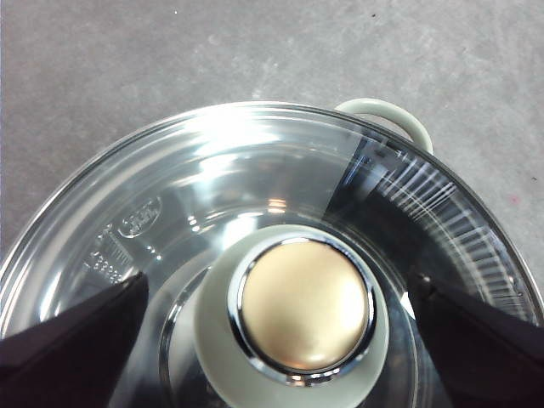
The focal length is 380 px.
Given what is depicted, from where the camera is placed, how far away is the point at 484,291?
7.70 inches

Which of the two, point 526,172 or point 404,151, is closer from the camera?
point 404,151

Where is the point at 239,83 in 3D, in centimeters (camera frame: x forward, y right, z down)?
(39.1, -3.9, -12.2)

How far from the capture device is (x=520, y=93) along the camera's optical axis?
0.42 metres

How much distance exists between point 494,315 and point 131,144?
16.3cm

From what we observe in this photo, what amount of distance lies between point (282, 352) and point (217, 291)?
0.112ft

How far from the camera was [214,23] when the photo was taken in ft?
1.38

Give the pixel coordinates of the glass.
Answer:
(213, 188)

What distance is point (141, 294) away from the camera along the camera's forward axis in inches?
4.89

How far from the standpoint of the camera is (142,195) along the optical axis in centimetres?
19.4

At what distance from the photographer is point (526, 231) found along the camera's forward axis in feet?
1.16

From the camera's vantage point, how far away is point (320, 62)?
1.357ft

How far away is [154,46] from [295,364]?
377mm

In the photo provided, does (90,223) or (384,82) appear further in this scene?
(384,82)

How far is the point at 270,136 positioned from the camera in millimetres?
207

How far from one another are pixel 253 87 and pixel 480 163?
23.6 cm

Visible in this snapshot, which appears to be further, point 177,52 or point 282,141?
point 177,52

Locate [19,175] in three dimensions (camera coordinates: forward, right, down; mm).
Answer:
(330, -221, -25)
